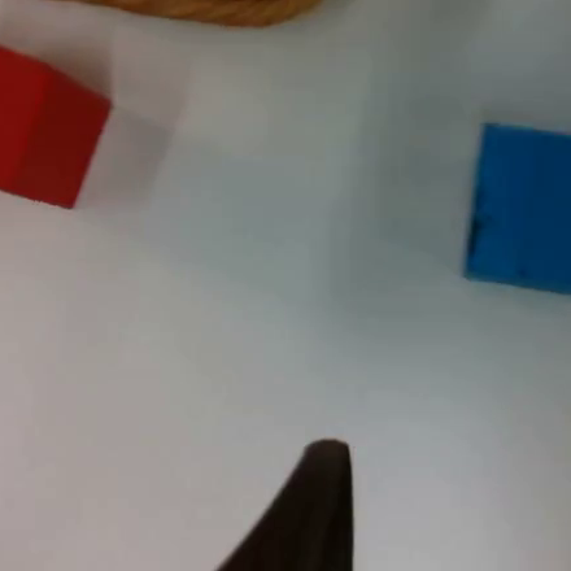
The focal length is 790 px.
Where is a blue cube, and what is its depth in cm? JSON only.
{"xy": [546, 208], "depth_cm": 26.2}
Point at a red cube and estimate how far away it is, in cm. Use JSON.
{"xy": [31, 121], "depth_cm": 28.1}
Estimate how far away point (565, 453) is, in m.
0.304
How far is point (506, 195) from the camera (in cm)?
26.4
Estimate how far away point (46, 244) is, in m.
0.327
